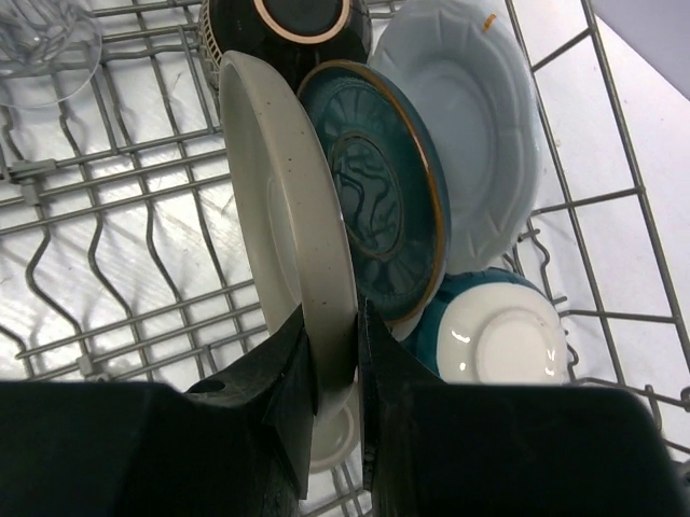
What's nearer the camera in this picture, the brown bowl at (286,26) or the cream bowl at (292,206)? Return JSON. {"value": "cream bowl"}
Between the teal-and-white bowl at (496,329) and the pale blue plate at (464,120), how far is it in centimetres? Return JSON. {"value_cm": 11.7}
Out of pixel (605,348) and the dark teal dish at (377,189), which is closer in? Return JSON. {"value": "dark teal dish at (377,189)"}
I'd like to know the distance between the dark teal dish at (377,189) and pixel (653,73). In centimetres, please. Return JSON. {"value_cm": 33.3}
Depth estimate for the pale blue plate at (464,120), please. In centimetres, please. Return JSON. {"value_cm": 22.1}
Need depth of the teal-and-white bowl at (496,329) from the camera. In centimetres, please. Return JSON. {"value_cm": 24.2}
